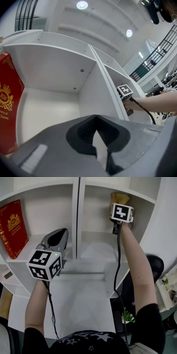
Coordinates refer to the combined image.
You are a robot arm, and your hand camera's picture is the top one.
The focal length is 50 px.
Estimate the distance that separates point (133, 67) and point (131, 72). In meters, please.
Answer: Looks like 0.397 meters.
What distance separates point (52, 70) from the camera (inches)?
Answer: Roughly 7.0 inches from the viewpoint.
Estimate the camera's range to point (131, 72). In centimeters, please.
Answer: Somewhere near 300.0 centimeters.
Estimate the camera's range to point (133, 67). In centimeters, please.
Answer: 286.0 centimeters.
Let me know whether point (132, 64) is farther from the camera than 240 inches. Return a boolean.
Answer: False
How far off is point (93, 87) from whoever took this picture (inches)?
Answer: Roughly 6.9 inches from the viewpoint.
